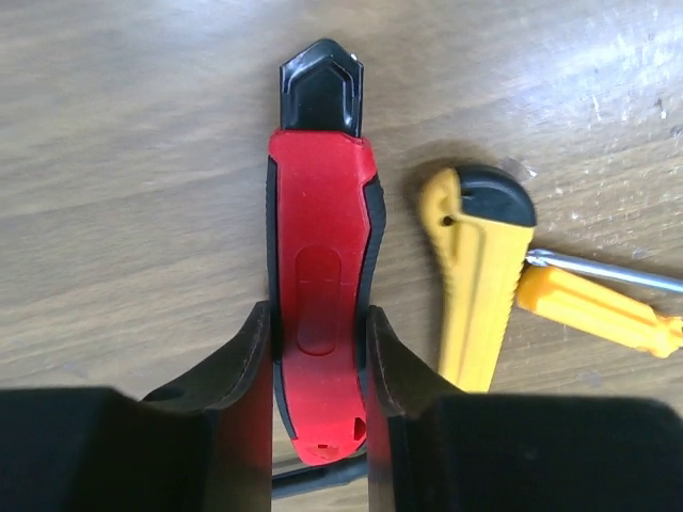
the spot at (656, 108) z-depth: 11.2cm.
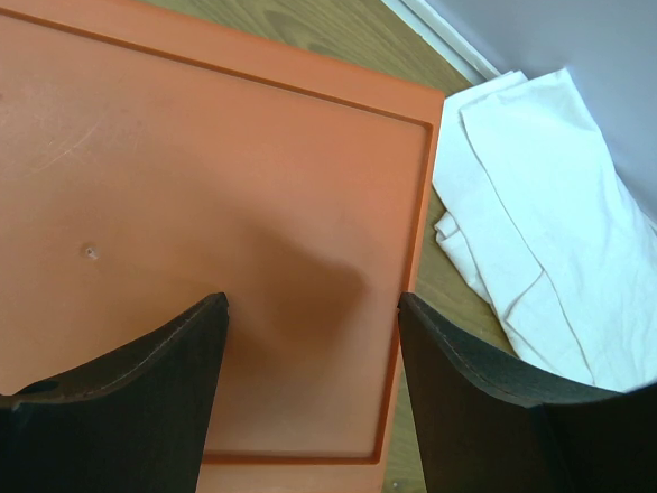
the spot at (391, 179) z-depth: 16.8cm.
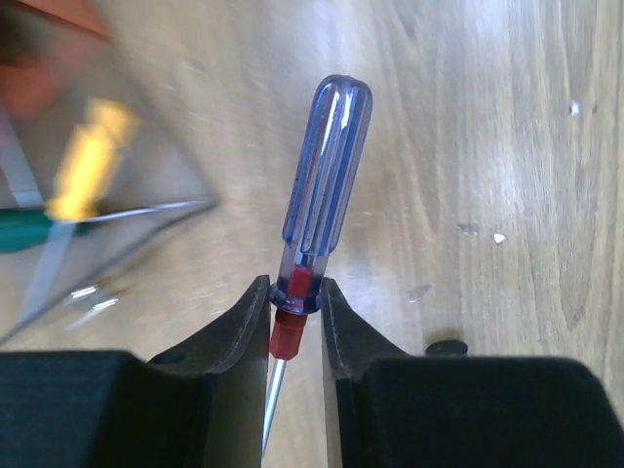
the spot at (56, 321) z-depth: 26.8cm.
